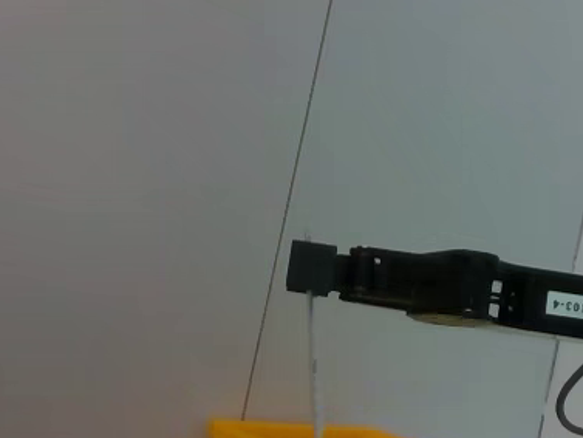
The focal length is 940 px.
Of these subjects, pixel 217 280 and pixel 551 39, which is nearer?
pixel 217 280

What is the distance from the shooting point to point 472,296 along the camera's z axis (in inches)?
14.32

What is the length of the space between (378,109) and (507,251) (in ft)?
0.730

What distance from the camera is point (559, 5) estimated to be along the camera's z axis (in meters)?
0.794

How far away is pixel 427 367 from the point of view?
0.717 meters

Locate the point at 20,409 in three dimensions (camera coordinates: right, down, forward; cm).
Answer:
(-12.9, 9.1, 45.9)

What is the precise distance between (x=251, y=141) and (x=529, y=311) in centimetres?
23.4

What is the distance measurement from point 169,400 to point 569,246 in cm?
48.2

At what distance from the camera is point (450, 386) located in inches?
29.36

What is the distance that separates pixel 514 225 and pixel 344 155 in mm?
238

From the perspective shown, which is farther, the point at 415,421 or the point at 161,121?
the point at 415,421

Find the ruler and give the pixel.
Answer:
[319, 429]

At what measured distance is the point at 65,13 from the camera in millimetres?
453

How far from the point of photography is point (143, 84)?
1.607 ft

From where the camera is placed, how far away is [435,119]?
0.683 metres

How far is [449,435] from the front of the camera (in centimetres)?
75.3

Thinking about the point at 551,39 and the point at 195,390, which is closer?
the point at 195,390

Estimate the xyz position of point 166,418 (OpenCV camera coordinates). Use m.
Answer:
(-0.069, 0.111, 0.526)
